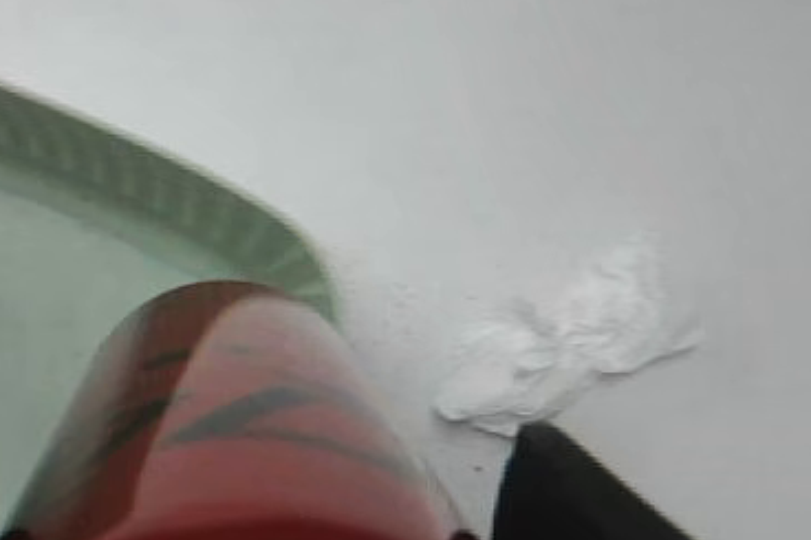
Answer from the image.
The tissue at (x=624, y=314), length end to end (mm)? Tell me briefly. Around 99 mm, longest side.
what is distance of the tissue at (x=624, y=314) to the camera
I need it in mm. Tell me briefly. Looks like 383 mm.
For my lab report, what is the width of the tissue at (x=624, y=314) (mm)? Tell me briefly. The tissue at (x=624, y=314): about 37 mm.
